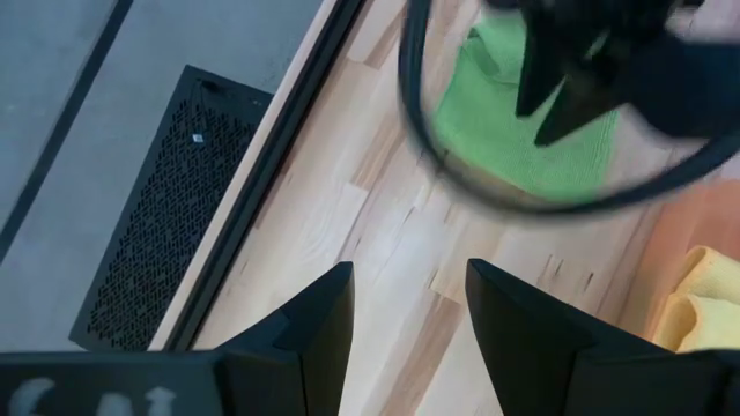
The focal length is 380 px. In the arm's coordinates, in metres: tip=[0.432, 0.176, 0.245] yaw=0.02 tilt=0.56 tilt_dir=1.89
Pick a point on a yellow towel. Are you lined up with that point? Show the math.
Yellow towel: at (700, 317)
Where the gripper would land: (434, 278)
Offset right in the picture ≈ 0.175 m
Offset up in the picture ≈ -0.026 m
Picture right, in the arm's axes = (cos(yaw), sin(yaw)) = (cos(0.02), sin(0.02)) = (1.000, 0.020)
Picture up, in the arm's axes = (-sin(yaw), cos(yaw)) = (-0.020, 1.000)
Move = offset right * picture right + offset up * picture up = 0.175 * (1.000, 0.020) + (-0.026) * (-0.020, 1.000) = (0.176, -0.022) m
Target = tip + move = (0.432, 0.176) + (0.176, -0.022) = (0.608, 0.154) m
Distance to move = sqrt(0.176^2 + (-0.022)^2) = 0.177 m
Lined up (within 0.02 m)? 0.177 >= 0.02, so no
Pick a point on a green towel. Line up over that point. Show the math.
Green towel: at (559, 171)
Where the gripper would land: (434, 278)
Offset right in the picture ≈ 0.115 m
Offset up in the picture ≈ 0.095 m
Picture right, in the arm's axes = (cos(yaw), sin(yaw)) = (cos(0.02), sin(0.02)) = (1.000, 0.020)
Picture up, in the arm's axes = (-sin(yaw), cos(yaw)) = (-0.020, 1.000)
Move = offset right * picture right + offset up * picture up = 0.115 * (1.000, 0.020) + 0.095 * (-0.020, 1.000) = (0.113, 0.097) m
Target = tip + move = (0.432, 0.176) + (0.113, 0.097) = (0.545, 0.273) m
Distance to move = sqrt(0.113^2 + 0.097^2) = 0.149 m
Lined up already (within 0.02 m)? 0.149 >= 0.02, so no
